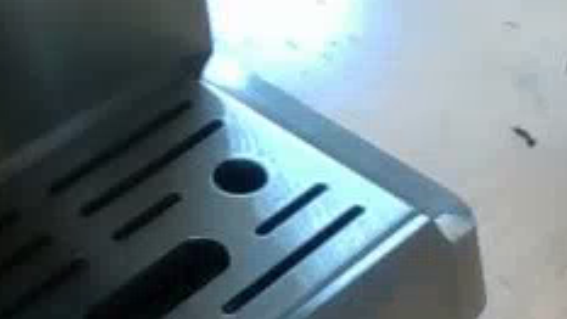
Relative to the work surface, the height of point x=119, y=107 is 0.057 meters.
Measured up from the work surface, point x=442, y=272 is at 0.046 meters.
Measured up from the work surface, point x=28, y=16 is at 0.108 meters.
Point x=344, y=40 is 0.000 meters above the work surface.
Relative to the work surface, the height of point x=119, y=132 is 0.056 meters.
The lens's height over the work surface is 0.371 meters.
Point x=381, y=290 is 0.052 meters above the work surface.
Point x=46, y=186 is 0.055 meters above the work surface.
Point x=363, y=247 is 0.057 meters above the work surface.
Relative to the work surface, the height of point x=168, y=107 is 0.056 meters.
